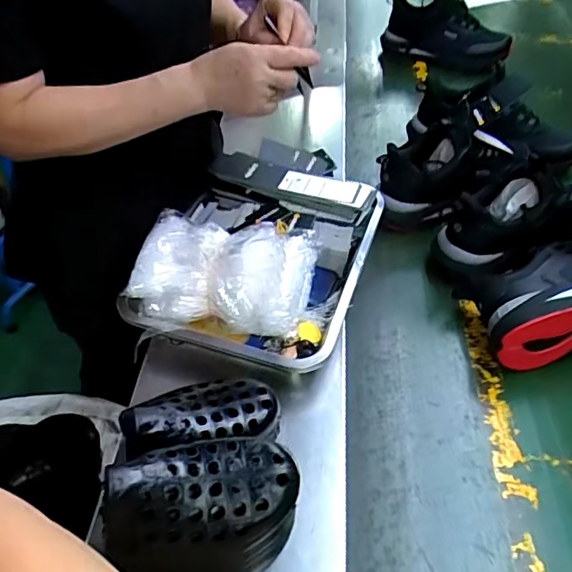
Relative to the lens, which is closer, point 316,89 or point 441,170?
point 441,170

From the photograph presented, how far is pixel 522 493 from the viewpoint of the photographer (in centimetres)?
55.7

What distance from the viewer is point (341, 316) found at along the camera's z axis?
623mm

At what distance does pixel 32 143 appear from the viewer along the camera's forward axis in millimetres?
562

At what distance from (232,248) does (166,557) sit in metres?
0.32

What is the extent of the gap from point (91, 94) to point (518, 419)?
1.918 feet

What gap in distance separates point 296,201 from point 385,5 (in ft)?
2.40

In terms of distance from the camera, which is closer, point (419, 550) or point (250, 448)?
point (250, 448)

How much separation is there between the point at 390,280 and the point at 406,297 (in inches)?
1.88

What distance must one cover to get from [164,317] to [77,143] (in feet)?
0.68

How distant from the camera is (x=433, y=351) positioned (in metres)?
0.69

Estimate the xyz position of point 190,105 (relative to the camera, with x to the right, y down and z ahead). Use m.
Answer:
(-0.098, -0.186, 0.565)

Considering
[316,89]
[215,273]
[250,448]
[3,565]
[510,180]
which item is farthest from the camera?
[316,89]

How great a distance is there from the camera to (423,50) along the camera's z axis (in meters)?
1.21

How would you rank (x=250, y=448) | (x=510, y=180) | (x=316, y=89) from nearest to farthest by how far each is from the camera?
(x=250, y=448)
(x=510, y=180)
(x=316, y=89)

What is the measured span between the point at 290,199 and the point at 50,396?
0.49 metres

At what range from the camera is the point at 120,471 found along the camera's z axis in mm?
383

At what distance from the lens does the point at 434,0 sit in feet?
3.85

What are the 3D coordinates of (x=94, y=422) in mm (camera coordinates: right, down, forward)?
(-307, 219, 875)

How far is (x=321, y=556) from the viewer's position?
19.66 inches

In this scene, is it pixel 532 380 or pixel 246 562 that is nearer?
pixel 246 562

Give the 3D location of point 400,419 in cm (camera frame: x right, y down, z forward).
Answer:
(13.0, 15.2, 61.8)

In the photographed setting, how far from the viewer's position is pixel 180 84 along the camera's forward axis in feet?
1.81
